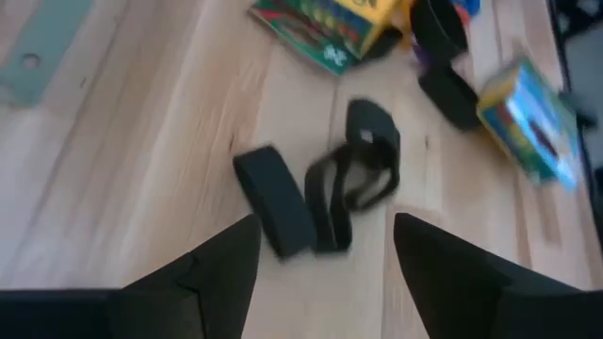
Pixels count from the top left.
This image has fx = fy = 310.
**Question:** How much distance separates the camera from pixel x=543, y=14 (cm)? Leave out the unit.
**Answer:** 36

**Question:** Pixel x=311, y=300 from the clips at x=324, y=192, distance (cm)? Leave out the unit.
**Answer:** 6

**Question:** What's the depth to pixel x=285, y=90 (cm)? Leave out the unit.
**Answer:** 18

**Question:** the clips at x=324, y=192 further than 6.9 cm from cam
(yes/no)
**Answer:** Yes

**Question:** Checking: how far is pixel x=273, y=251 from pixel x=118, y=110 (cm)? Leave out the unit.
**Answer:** 10

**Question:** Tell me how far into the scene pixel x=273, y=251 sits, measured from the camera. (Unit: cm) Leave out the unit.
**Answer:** 15

